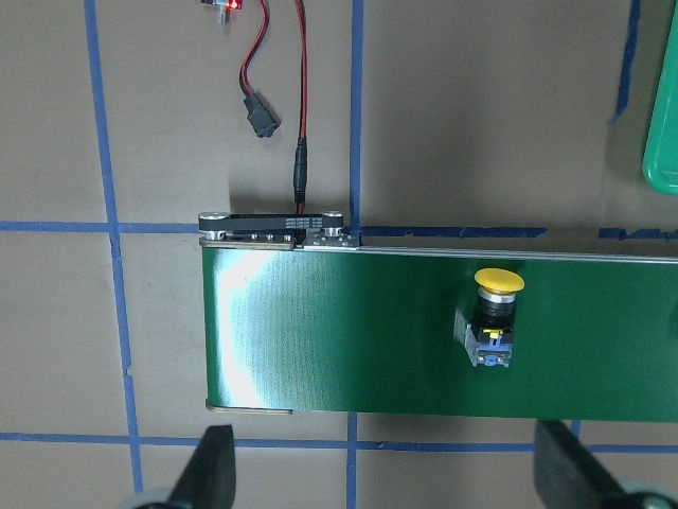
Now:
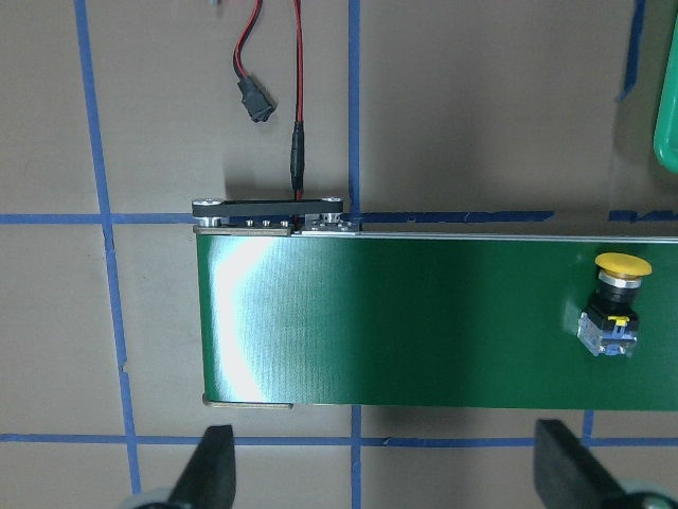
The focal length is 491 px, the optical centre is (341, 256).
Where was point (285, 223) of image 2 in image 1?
[288, 237]
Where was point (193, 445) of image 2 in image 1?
[193, 446]
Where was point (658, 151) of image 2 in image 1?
[647, 173]
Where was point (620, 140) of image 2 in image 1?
[611, 161]
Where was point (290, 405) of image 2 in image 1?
[290, 411]
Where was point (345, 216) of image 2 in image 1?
[346, 230]
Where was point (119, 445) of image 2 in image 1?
[122, 446]
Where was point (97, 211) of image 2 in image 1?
[105, 220]
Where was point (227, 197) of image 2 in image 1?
[231, 210]
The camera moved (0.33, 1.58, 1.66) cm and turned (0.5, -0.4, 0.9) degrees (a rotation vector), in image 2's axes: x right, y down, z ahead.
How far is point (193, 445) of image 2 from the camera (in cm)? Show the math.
Same point in image 1: (193, 446)
Lens distortion: small
Corrected for the turn = (193, 446) rotated by (-0.5, 0.4, -0.9) degrees = (199, 453)
Disparity in y = 453 - 445 = 8 px, too small to triangulate
Estimated depth ≈ 52.7 cm
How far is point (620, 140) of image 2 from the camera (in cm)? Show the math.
Same point in image 1: (611, 161)
Lens distortion: small
Corrected for the turn = (611, 161) rotated by (-0.5, 0.4, -0.9) degrees = (614, 161)
Disparity in y = 161 - 140 = 21 px
Pixels from centre = 161 - 256 = -95 px
Depth = (focal length × move down - pixels from centre × move ahead) / disparity = (491 × 1.58 - (-95) × 1.66) / 21 = (775.78 - (-157.7)) / 21 = 933.48 / 21 = 44.5 cm
